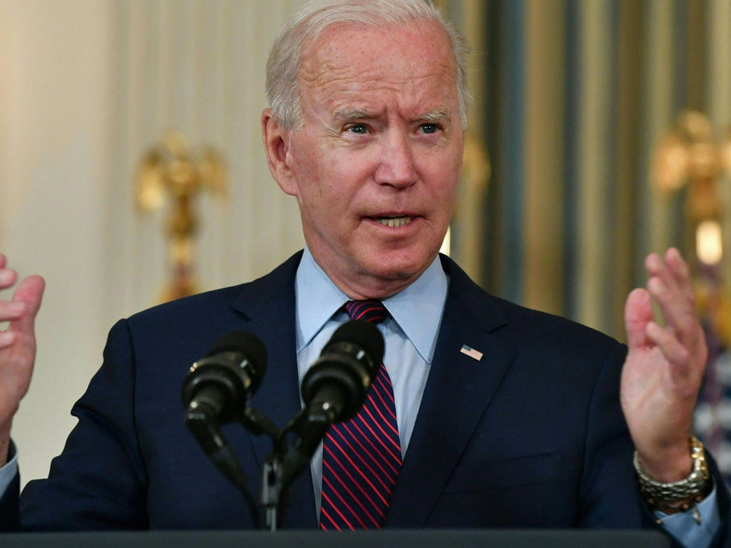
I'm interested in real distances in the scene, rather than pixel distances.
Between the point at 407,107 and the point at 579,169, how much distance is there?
253 inches

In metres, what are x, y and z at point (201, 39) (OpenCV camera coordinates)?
(-0.72, -1.02, 11.63)

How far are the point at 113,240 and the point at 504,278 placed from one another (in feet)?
5.67

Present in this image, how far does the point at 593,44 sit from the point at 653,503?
24.1ft

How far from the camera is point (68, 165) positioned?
449 inches

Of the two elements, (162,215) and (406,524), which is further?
(162,215)

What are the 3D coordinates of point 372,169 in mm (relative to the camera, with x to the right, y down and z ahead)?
(13, -180, 4602)

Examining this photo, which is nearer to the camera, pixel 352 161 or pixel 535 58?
pixel 352 161

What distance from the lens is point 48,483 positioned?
444cm

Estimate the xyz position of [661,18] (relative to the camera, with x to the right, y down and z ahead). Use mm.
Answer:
(1205, -1038, 10838)

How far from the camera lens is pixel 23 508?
4.39 metres

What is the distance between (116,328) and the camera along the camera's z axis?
16.2 ft

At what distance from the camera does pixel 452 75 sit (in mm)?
4802

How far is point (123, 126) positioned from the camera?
1147cm

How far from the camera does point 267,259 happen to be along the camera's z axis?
11.3m

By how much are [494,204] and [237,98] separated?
1.26m

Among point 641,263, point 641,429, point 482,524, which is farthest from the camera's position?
point 641,263

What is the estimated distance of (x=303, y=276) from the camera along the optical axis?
5.02 meters

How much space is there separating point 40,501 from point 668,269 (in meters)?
1.32

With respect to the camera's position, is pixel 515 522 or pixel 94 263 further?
pixel 94 263

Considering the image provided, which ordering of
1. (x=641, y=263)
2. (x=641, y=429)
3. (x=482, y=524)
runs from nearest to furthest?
(x=641, y=429) < (x=482, y=524) < (x=641, y=263)

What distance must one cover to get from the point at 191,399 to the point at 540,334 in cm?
175

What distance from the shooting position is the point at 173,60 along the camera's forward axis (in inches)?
457
